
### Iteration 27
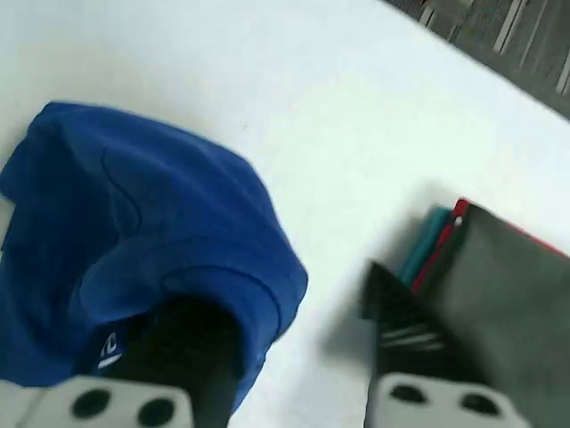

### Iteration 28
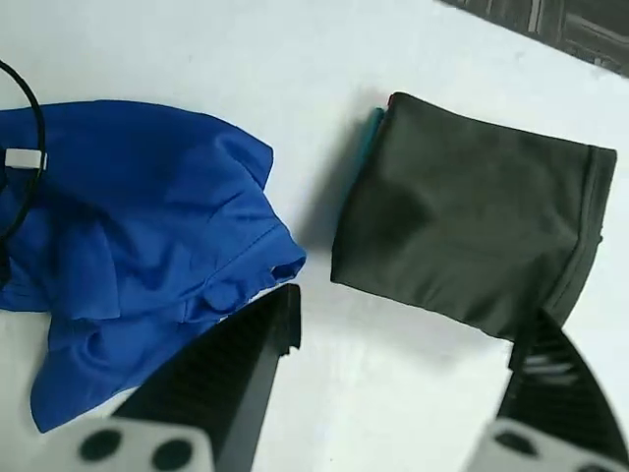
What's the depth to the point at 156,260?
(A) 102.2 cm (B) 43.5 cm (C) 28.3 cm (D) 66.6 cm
C
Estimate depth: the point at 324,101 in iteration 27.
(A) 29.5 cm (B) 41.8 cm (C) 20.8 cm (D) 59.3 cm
A
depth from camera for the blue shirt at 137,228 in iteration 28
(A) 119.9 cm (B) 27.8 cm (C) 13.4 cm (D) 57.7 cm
B
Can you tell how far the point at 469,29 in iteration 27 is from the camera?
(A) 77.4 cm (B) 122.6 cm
B
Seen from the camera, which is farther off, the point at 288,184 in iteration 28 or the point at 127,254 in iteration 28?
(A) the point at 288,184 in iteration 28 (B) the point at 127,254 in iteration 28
A
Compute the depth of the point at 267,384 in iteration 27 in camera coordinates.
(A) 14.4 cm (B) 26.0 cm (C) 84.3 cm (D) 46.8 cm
B
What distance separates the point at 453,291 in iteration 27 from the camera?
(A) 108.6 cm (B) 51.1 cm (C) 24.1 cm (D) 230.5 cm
C
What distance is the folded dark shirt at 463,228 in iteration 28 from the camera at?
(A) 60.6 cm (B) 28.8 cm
B
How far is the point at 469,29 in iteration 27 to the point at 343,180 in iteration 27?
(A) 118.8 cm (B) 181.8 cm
A
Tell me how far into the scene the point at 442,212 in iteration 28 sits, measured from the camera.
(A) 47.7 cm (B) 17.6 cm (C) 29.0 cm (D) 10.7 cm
C
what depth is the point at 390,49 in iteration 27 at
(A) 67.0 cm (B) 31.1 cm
B
